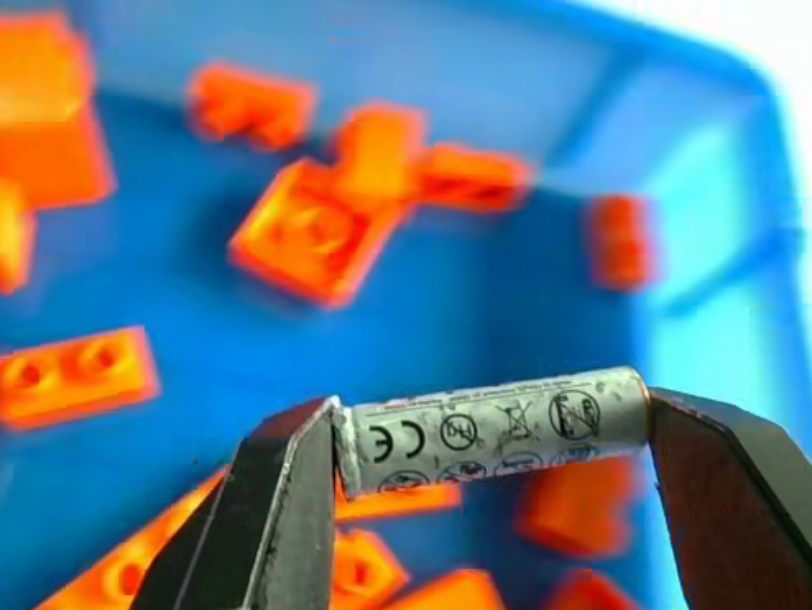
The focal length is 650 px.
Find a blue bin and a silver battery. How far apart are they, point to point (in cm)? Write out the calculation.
Blue bin: pixel (615, 104), depth ≈ 18.7 cm
Silver battery: pixel (457, 434), depth ≈ 10.2 cm
Difference in the image plane ≈ 10.2 cm
Depth difference = 18.7 − 10.2 = 8.5 cm
Total distance = √(difference in the image plane² + depth difference²) = √(10.2² + 8.5²) = 13.3 cm
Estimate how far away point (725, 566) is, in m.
0.075
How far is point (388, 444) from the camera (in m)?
0.101
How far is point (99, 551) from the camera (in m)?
0.140
